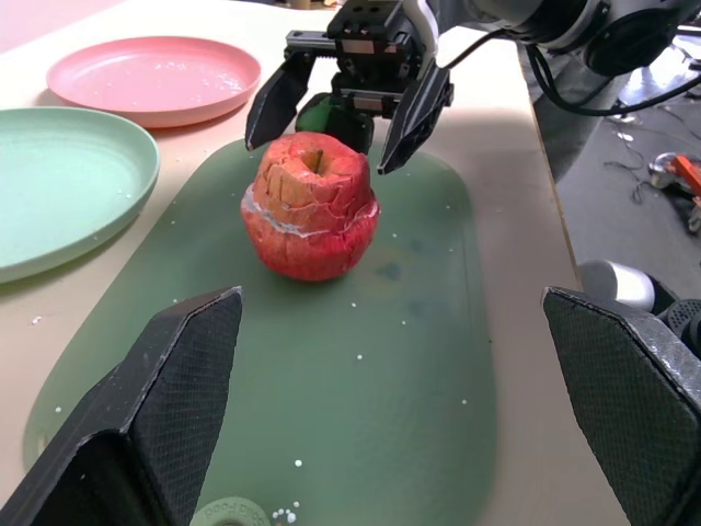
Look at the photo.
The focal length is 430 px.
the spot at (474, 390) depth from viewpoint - 0.203m
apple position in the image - (312, 207)
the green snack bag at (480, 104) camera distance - Not in this picture
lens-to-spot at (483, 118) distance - 0.406m
